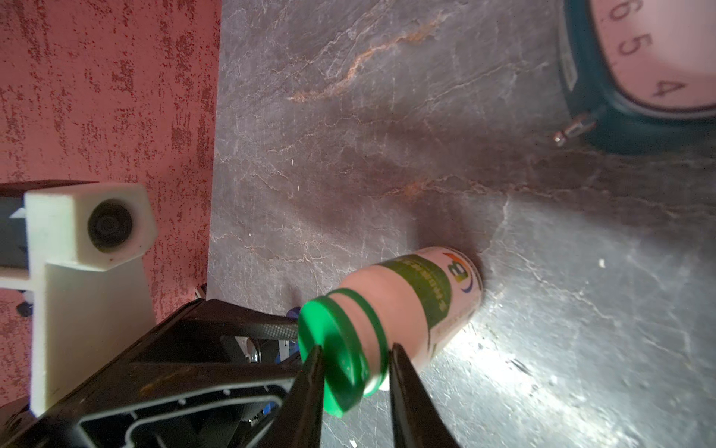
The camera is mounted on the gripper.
[request] position of the green lid wrt camera, x forward, y right, z down, units metres?
[reply] [0.089, -0.010, 0.037]
[request] Compute the offset of the small white bottle from the fingertips (where they meet when closed) in the camera frame, x forward, y right, z down, in metres.
[reply] [0.008, 0.023, -0.019]
